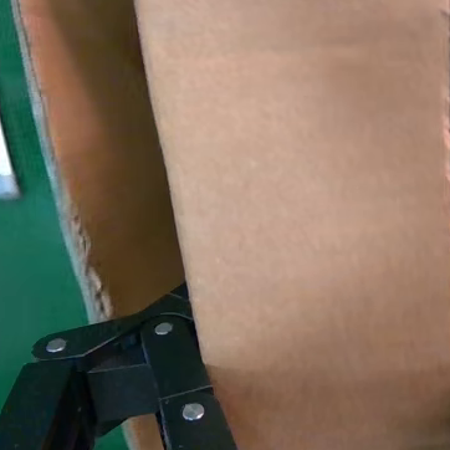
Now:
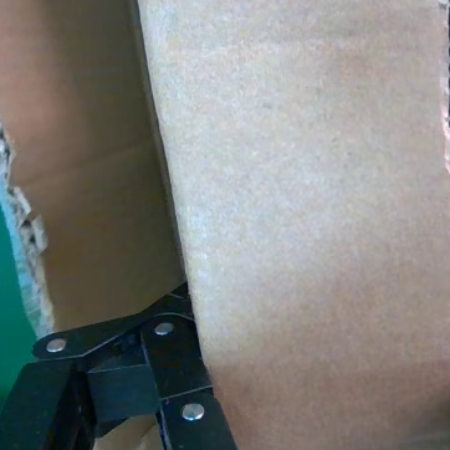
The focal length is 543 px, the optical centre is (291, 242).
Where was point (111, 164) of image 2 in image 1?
[153, 244]
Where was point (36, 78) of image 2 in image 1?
[98, 187]
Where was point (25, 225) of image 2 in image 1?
[94, 299]
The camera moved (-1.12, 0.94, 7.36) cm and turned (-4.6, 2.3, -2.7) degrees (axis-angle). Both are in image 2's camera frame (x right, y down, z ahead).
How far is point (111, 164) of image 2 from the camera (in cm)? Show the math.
Match in image 1: (153, 244)
Lens distortion: small
Corrected for the turn = (153, 244) rotated by (4.6, -2.3, 2.7) degrees = (130, 193)
Parallax in y = 193 - 164 = 29 px
Pixels from centre = 193 - 242 = -49 px
Depth = (focal length · move down - pixels from centre · move ahead) / parallax = (543 · 0.94 - (-49) · 7.36) / 29 = (510.42 - (-360.64)) / 29 = 871.06 / 29 = 30.0 cm
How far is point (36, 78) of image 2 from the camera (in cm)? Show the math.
Match in image 1: (98, 187)
Lens distortion: small
Corrected for the turn = (98, 187) rotated by (4.6, -2.3, 2.7) degrees = (74, 131)
Parallax in y = 131 - 78 = 53 px
Pixels from centre = 131 - 242 = -111 px
Depth = (focal length · move down - pixels from centre · move ahead) / parallax = (543 · 0.94 - (-111) · 7.36) / 53 = (510.42 - (-816.96)) / 53 = 1327.38 / 53 = 25.0 cm
